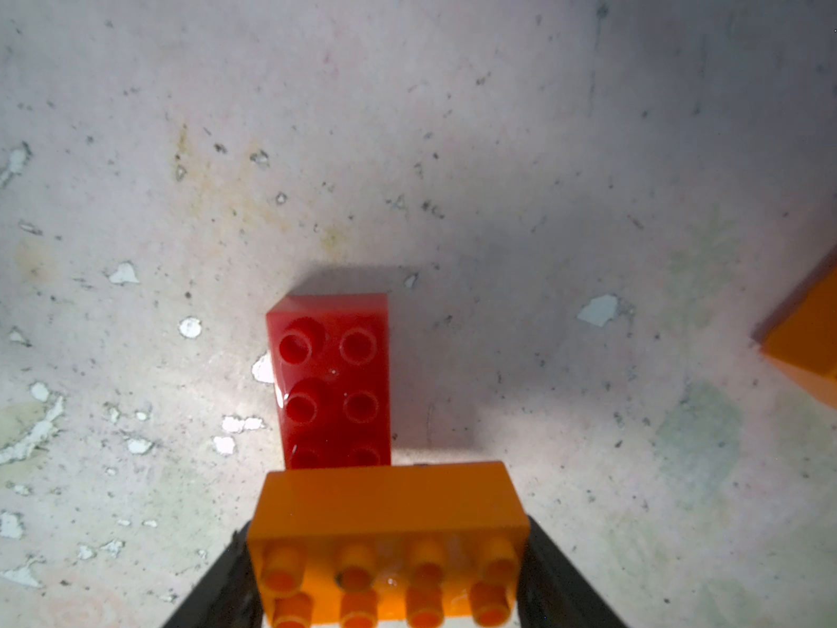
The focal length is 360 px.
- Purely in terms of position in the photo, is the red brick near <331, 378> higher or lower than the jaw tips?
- higher
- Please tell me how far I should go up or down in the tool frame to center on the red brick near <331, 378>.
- 3.4 centimetres up
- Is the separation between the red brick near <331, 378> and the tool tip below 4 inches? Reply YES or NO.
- YES
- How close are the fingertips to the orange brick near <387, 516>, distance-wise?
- 1.9 centimetres
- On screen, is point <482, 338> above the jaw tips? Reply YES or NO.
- YES
